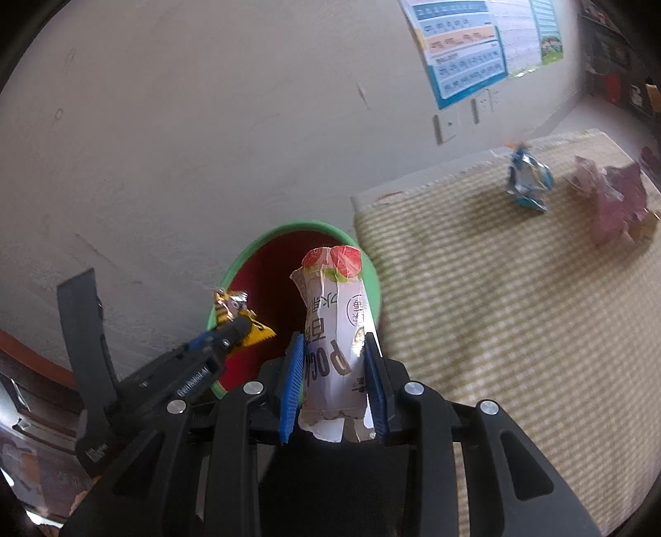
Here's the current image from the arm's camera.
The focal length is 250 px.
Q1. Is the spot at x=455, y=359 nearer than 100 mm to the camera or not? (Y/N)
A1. N

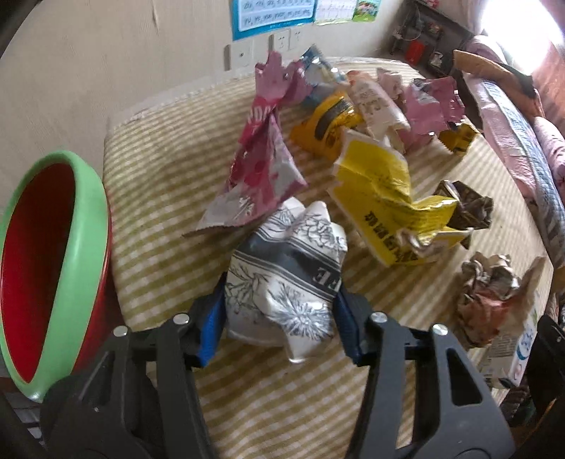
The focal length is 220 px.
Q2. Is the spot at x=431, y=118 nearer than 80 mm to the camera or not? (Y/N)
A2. N

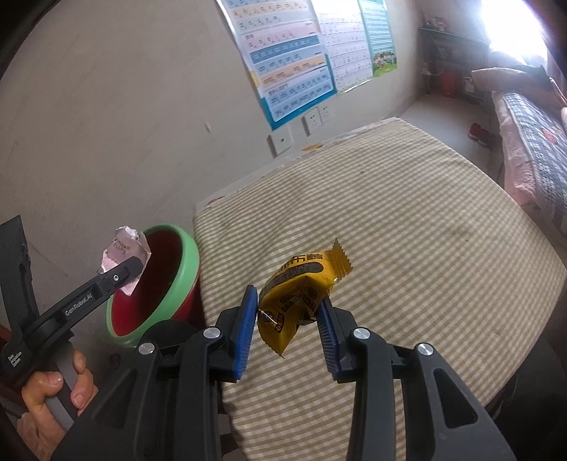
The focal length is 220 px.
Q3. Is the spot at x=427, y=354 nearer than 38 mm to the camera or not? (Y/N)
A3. N

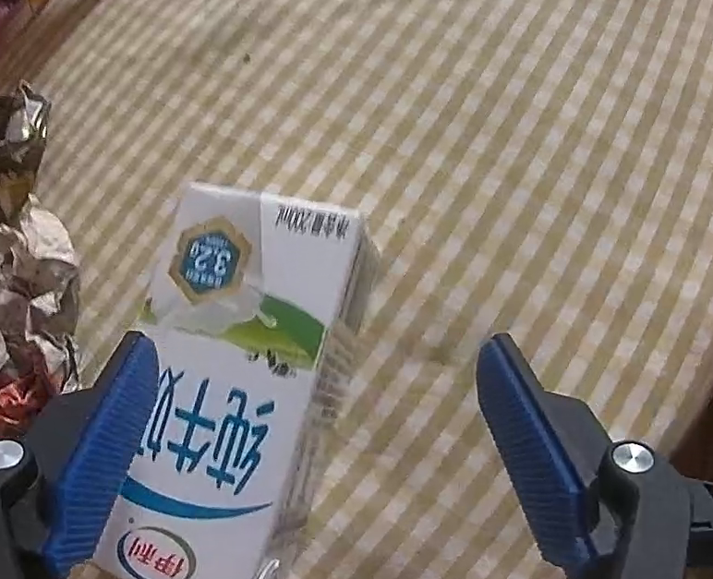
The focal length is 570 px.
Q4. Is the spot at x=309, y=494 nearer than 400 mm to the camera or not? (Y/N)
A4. Y

